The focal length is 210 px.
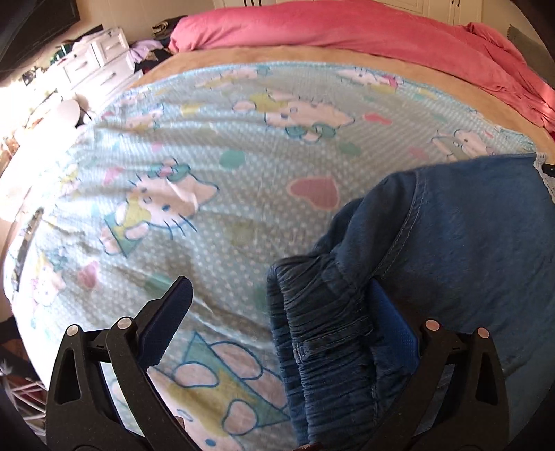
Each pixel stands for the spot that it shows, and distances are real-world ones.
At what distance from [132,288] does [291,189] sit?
14.0cm

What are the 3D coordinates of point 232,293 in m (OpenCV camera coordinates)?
(-0.027, 0.043, 0.121)

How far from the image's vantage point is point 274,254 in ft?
0.434

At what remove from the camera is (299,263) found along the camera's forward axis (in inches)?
4.02

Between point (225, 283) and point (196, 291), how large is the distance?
0.80 inches

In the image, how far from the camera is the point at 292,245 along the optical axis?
134 millimetres

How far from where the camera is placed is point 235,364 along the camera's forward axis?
96 millimetres

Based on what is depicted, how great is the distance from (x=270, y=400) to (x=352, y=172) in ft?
0.545

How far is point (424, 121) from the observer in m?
0.195

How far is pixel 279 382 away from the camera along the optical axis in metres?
0.090

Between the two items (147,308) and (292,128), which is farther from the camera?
(292,128)

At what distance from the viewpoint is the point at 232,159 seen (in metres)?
0.176

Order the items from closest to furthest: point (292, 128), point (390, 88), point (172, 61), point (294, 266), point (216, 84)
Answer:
point (294, 266), point (292, 128), point (390, 88), point (216, 84), point (172, 61)

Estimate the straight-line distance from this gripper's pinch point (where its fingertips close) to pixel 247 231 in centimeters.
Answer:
3.6

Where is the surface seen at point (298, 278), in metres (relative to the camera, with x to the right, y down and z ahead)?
(0.010, 0.026, 0.097)

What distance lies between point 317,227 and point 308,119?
0.400 ft

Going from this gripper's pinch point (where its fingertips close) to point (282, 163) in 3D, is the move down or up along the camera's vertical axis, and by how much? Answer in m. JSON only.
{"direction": "up", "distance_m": 0.082}

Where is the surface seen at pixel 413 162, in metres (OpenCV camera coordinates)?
(0.126, -0.054, 0.162)

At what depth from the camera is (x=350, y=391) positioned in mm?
70

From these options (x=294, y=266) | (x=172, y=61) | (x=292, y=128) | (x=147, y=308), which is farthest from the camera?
(x=172, y=61)

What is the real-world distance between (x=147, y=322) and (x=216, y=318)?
5.2cm

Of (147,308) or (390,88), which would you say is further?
(390,88)

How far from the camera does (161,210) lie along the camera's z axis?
0.158 meters

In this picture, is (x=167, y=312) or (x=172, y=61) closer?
(x=167, y=312)

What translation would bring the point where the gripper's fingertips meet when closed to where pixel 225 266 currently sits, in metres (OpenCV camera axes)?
(-0.033, -0.006, 0.001)

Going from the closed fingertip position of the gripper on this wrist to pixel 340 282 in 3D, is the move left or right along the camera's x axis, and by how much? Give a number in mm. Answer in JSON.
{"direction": "right", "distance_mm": 30}

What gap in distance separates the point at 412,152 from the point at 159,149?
262 mm
